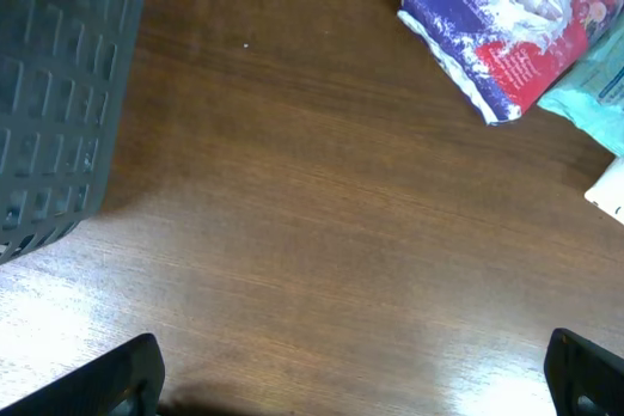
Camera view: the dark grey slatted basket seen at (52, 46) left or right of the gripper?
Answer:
left
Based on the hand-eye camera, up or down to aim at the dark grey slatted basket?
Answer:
up
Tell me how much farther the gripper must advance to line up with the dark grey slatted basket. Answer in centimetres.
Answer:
17.9
